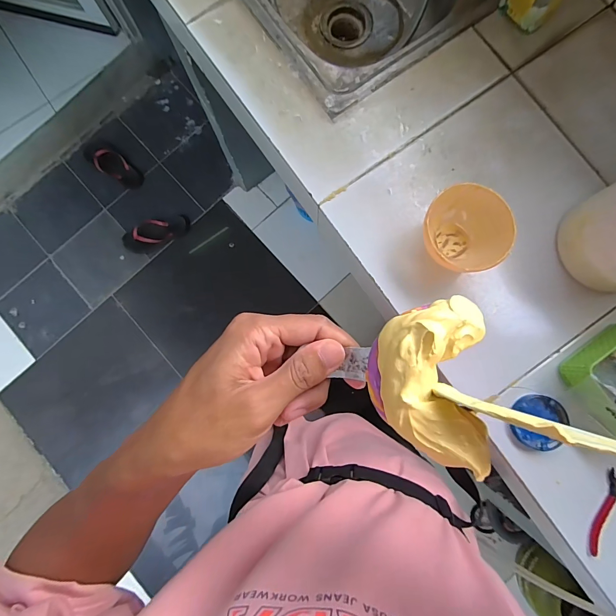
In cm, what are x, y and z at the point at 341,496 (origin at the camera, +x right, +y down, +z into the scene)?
(3.2, 17.6, 32.7)

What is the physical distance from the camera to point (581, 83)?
1.902 feet

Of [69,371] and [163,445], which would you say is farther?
[69,371]

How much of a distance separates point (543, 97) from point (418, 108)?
0.688 ft

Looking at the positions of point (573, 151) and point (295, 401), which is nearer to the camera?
point (295, 401)

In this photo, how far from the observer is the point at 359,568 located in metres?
0.242

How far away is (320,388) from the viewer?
0.201 metres

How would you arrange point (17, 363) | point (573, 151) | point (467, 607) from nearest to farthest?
point (467, 607) → point (573, 151) → point (17, 363)

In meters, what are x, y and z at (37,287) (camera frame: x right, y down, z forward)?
(-1.082, -0.083, 1.396)

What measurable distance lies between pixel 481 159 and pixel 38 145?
1.641m

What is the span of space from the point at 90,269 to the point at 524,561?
1.866m

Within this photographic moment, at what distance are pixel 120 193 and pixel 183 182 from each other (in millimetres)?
266

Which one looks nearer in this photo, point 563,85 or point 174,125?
point 563,85

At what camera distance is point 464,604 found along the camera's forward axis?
9.65 inches

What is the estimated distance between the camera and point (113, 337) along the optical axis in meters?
1.409

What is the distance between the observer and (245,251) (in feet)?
4.686

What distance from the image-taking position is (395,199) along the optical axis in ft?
1.851

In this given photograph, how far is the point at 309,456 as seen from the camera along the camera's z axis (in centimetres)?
43.6

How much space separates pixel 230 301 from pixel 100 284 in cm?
50.5

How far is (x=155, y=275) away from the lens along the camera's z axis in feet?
4.644

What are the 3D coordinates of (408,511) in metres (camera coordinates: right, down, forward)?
(0.095, 0.193, 0.331)

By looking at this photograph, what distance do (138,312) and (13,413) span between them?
59.2 centimetres

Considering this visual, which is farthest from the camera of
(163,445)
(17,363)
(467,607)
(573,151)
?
(17,363)
